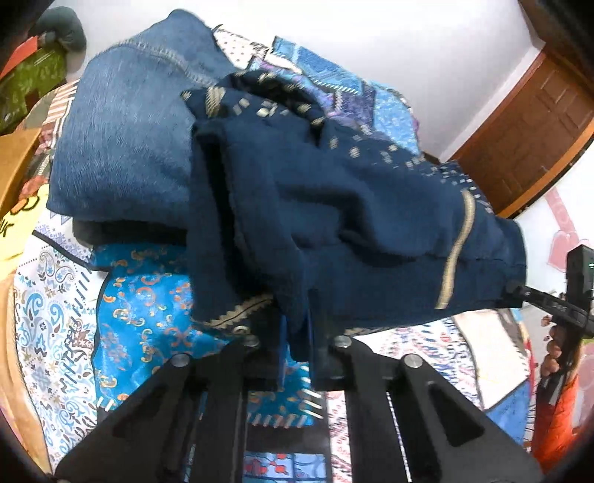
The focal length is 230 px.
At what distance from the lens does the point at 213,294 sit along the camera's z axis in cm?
9.6

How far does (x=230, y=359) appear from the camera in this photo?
66 mm

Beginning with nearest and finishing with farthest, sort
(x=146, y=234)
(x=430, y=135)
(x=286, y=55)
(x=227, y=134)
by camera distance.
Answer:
(x=227, y=134)
(x=146, y=234)
(x=286, y=55)
(x=430, y=135)

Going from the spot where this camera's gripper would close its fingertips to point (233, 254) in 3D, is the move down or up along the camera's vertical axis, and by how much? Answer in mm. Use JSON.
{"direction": "up", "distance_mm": 28}

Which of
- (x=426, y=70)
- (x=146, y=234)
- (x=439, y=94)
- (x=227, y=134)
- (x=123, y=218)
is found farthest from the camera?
(x=439, y=94)

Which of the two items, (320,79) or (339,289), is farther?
(320,79)

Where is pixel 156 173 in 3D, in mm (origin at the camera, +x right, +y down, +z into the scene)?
(-79, -37, 106)

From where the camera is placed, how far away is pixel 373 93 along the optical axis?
1.609 feet

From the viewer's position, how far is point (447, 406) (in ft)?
0.14

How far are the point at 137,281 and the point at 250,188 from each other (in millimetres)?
179

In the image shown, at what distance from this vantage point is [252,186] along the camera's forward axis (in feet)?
0.27

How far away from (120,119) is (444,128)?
221.7cm

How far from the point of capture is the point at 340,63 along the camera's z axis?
101.3cm

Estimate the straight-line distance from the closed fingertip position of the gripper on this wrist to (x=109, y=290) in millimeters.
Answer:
183

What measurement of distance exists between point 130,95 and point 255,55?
351 mm

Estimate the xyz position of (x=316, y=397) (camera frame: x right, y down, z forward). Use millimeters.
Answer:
(15, 124, 147)

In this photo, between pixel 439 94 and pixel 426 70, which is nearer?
pixel 426 70

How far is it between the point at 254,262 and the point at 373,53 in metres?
1.47

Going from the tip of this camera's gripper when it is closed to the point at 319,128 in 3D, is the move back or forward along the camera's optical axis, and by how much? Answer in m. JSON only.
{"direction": "forward", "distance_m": 0.038}

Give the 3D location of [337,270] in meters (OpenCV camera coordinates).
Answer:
(0.020, 0.016, 0.114)

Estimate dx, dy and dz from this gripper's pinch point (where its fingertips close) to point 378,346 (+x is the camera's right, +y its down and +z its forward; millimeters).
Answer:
(75, 65, 56)

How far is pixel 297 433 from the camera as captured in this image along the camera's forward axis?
0.12 meters

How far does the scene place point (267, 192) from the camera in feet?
0.27

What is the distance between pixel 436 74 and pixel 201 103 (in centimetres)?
173.9

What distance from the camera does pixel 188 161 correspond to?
0.12 metres

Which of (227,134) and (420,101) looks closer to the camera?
(227,134)

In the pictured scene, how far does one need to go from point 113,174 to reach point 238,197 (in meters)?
0.08
